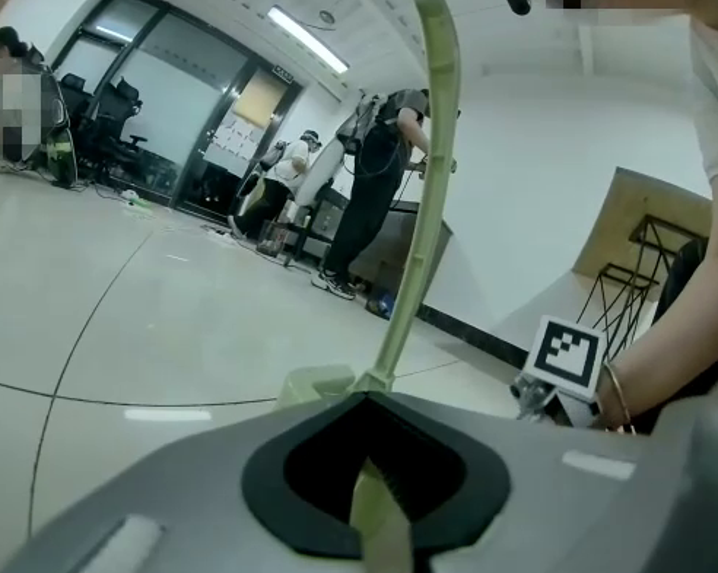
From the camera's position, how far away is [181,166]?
2.249 metres

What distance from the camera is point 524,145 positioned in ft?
4.437

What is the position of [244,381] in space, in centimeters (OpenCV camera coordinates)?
(-14.5, 12.0, 24.8)

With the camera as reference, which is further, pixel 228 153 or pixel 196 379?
pixel 228 153

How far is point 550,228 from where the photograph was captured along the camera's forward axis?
118.1cm

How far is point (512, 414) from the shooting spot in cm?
43.8

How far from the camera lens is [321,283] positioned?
1.212m

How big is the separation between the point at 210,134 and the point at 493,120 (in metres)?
3.383

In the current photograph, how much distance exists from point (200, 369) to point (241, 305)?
0.909ft

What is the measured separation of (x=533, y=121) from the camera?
51.44 inches

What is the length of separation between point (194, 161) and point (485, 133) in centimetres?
343.2

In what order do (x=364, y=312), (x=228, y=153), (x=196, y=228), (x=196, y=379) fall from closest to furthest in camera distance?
(x=196, y=379), (x=364, y=312), (x=196, y=228), (x=228, y=153)

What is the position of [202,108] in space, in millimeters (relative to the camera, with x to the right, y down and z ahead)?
(-2104, -2403, 2104)

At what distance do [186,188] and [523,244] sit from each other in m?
3.769

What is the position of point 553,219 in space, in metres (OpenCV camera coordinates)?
(1.318, -0.459, 1.172)

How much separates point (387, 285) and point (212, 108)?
341.6 centimetres

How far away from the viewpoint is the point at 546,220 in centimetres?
120.5

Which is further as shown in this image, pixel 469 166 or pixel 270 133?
pixel 270 133

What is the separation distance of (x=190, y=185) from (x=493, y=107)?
3.678 m

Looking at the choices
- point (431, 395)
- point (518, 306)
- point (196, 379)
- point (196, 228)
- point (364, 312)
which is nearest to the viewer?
point (196, 379)

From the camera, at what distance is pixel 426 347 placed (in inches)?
32.62

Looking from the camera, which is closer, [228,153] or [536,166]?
[536,166]

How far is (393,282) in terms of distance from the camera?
109.0cm
